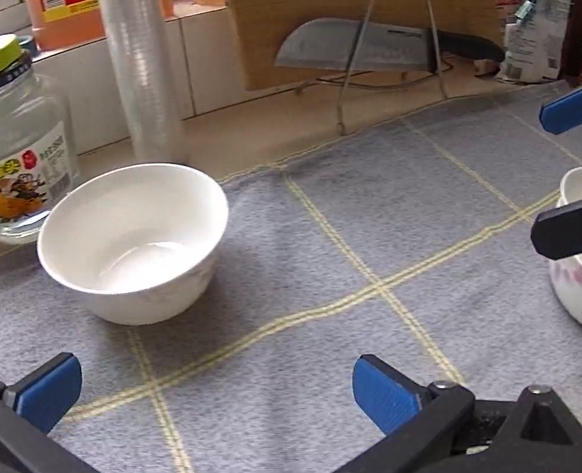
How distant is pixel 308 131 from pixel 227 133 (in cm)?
7.7

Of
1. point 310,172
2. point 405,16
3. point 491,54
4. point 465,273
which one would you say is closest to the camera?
point 465,273

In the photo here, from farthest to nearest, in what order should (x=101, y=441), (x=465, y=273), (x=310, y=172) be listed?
(x=310, y=172), (x=465, y=273), (x=101, y=441)

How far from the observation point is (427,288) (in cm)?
26.7

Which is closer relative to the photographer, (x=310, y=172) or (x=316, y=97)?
(x=310, y=172)

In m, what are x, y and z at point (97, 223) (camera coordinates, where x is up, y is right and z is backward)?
(0.009, -0.122, -0.259)

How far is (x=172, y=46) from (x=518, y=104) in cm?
40.3

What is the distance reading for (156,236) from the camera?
280mm

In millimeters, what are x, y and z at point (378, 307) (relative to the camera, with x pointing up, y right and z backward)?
(-42, 52, -256)

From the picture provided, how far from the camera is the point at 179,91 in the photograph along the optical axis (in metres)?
0.41

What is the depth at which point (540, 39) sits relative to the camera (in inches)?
19.12

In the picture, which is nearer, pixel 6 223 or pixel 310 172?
pixel 6 223

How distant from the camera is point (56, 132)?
274 millimetres

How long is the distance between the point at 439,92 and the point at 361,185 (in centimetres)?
22.5

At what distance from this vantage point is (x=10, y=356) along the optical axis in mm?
217

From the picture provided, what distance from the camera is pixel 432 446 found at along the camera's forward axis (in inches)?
2.95

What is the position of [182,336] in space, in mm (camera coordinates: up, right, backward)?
(-56, -60, -236)

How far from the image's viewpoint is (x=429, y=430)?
79 millimetres

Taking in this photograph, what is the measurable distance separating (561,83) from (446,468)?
63.4cm

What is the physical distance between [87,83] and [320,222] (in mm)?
246

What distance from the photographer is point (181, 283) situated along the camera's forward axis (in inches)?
8.32

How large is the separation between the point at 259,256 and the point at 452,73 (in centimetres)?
41.2

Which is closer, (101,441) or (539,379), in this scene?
(101,441)
